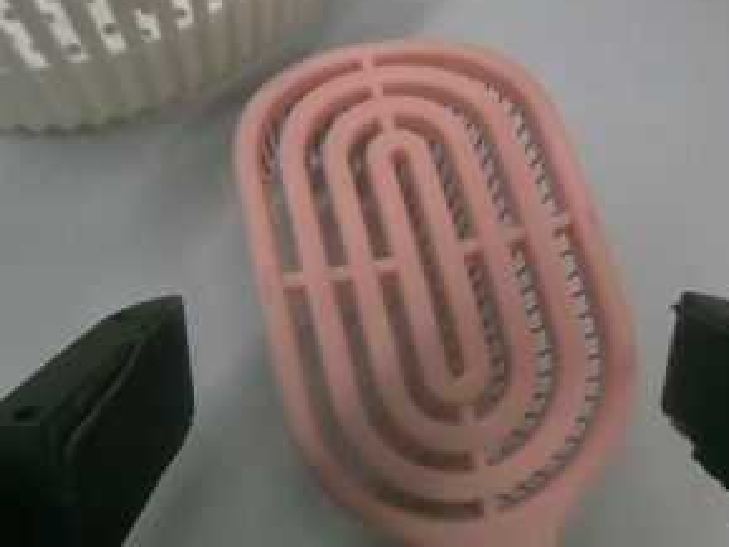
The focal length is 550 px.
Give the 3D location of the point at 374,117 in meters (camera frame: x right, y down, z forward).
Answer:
(0.002, -0.035, 0.124)

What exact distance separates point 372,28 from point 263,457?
131 millimetres

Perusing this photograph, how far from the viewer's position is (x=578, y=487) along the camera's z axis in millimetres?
112

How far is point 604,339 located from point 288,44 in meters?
0.122

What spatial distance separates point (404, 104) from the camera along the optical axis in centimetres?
12.5

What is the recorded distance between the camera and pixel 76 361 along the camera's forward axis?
71mm

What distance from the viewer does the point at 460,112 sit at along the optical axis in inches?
5.16

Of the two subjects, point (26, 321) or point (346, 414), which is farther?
point (26, 321)

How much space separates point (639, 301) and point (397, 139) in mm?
93

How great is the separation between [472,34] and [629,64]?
0.056 meters

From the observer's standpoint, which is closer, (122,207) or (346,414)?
(346,414)

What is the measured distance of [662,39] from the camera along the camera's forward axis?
0.628 ft

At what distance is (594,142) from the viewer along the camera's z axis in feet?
0.573

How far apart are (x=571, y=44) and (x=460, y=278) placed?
117 mm

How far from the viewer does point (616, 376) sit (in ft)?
0.372

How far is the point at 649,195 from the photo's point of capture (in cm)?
17.3

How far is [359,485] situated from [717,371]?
0.066 metres

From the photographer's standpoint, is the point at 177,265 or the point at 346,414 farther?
the point at 177,265

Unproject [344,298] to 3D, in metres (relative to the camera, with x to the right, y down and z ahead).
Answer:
(-0.004, 0.005, 0.115)

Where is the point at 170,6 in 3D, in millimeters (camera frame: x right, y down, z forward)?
(-40, -55, 115)

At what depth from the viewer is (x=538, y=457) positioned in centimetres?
11.1
